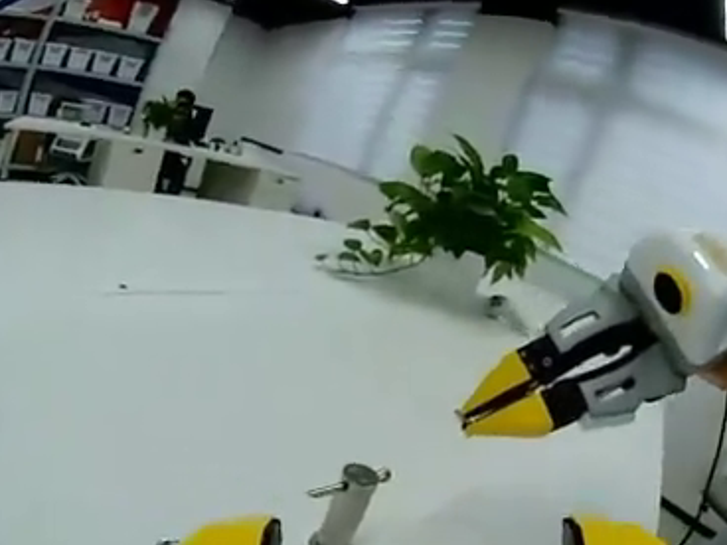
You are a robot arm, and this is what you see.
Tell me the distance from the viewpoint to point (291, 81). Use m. 4.38
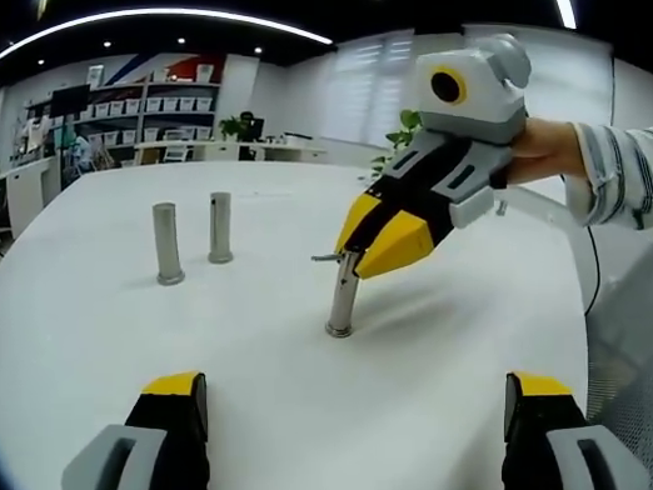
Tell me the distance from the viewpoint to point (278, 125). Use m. 5.02
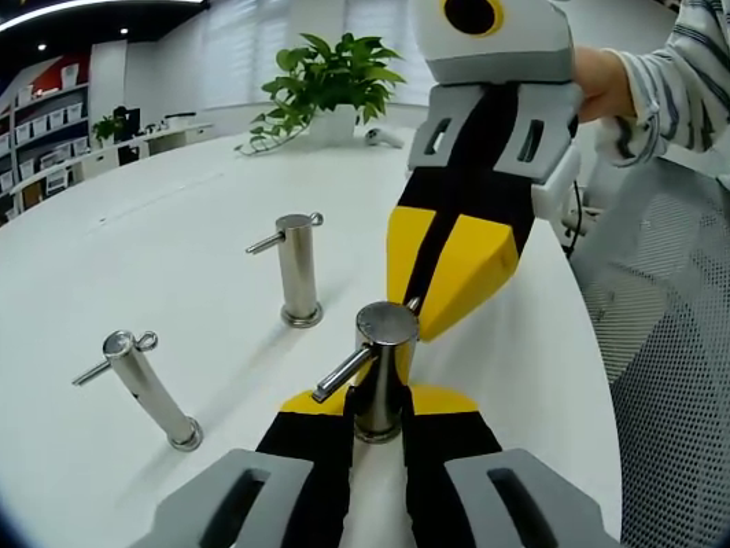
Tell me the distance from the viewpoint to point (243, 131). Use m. 2.93
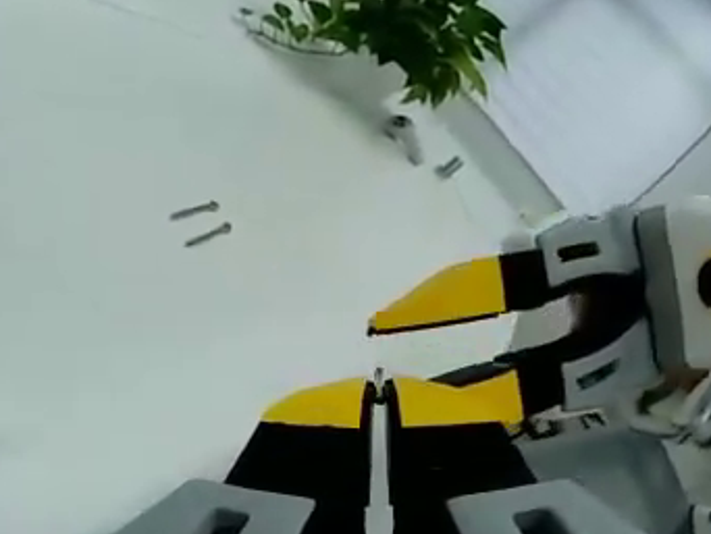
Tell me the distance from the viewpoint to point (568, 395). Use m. 0.15
